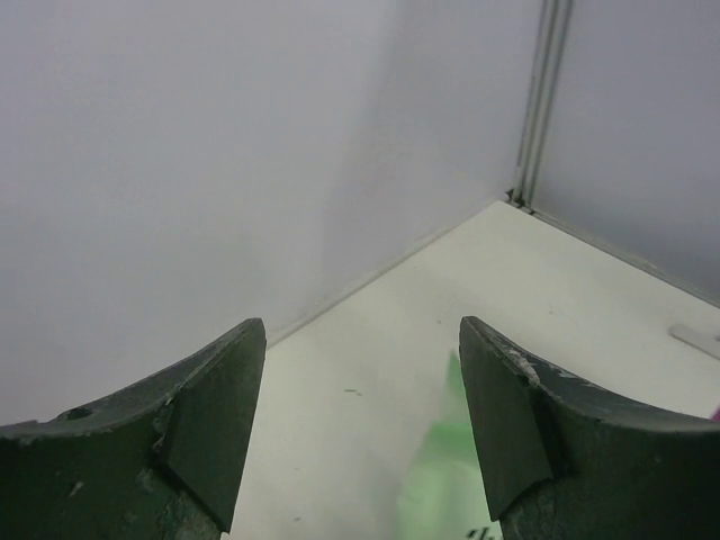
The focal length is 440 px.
The straight-line distance between the gripper tips and the pale green bag at column 441, row 503 is 16 cm.
